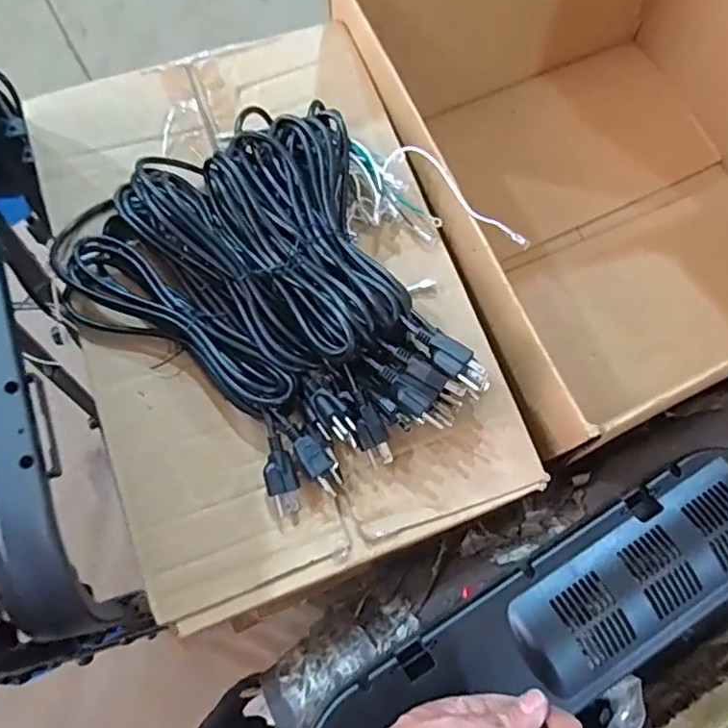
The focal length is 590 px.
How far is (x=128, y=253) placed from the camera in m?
0.554

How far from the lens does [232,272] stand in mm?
535

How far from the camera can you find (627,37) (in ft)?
3.042

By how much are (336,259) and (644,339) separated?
509mm

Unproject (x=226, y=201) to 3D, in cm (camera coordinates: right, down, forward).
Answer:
(-12.4, -14.8, 54.7)

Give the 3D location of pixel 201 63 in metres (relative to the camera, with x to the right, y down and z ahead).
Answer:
(-0.167, -0.309, 0.623)

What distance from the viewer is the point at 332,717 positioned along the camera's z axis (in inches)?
17.87

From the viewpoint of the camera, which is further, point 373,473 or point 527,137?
point 527,137

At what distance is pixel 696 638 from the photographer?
0.669 m

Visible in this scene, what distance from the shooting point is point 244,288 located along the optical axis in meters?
0.534

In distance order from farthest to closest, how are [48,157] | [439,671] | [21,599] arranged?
[48,157]
[439,671]
[21,599]

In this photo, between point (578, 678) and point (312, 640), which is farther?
point (312, 640)

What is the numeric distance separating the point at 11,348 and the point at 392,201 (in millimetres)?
337

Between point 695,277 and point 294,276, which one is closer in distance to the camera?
point 294,276

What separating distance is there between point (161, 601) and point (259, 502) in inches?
4.19

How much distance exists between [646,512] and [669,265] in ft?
1.566

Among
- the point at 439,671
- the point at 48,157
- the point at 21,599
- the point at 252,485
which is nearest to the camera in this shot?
the point at 21,599

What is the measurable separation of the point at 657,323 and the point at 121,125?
711 millimetres

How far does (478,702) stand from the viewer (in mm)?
397

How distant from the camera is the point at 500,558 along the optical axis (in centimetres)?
53.2

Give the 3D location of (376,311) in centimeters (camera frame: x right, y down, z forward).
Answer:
(1.1, -4.4, 49.5)

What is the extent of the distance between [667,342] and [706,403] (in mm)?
233

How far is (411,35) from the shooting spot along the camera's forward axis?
77.0 cm
